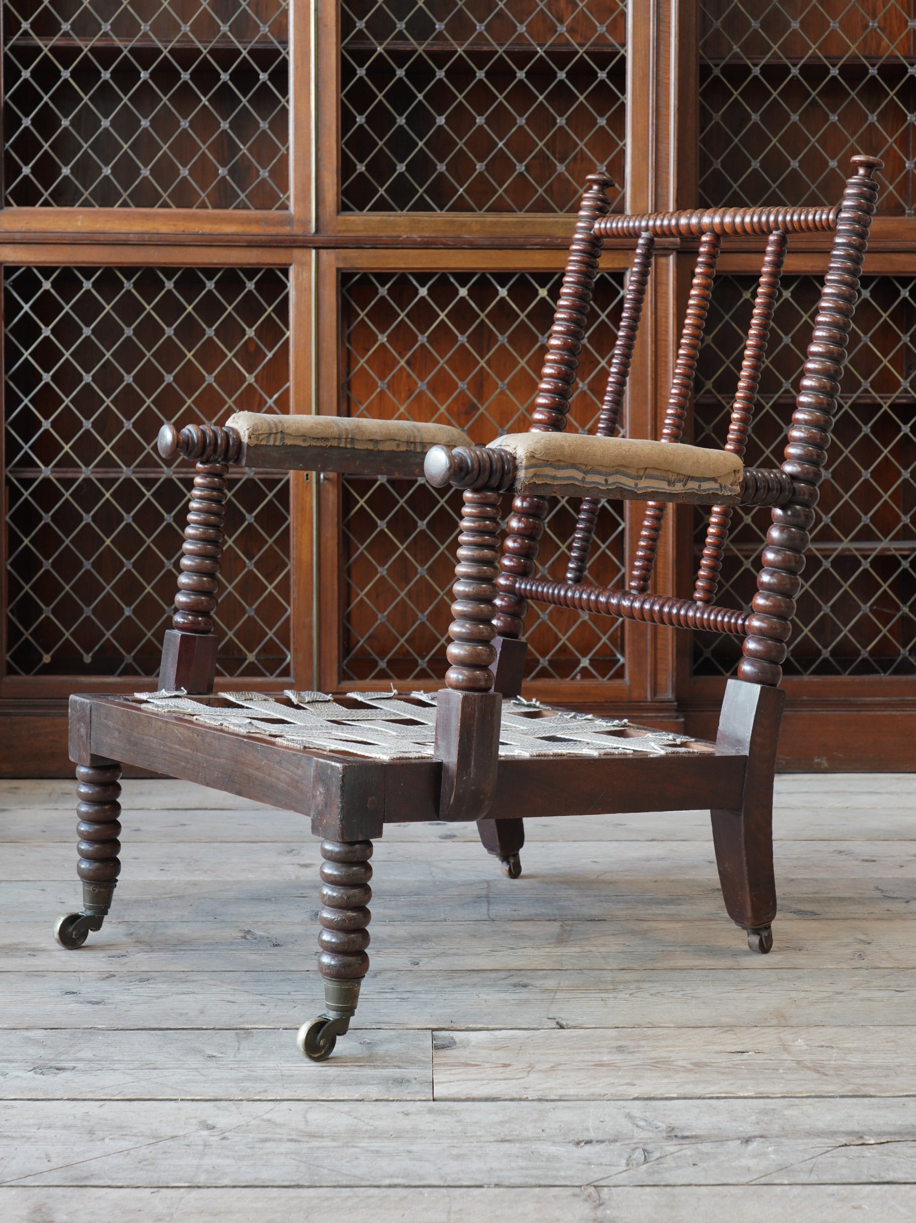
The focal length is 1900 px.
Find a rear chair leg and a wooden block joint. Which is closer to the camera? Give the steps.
Rear chair leg: at (754, 812), depth ≈ 210.6 cm
Wooden block joint: at (467, 751), depth ≈ 185.5 cm
Depths: 185.5 < 210.6
Closer to the camera: wooden block joint
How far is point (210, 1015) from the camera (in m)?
1.956
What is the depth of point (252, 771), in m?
1.912
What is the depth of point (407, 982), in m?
2.055
